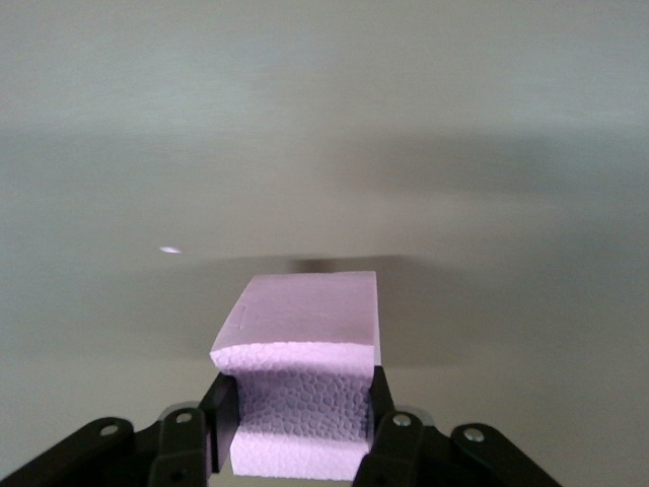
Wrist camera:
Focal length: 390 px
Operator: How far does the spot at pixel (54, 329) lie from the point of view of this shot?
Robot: 25.0 centimetres
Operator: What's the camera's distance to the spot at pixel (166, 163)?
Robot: 21.6 centimetres
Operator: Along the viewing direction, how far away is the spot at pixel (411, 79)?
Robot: 19.7 centimetres
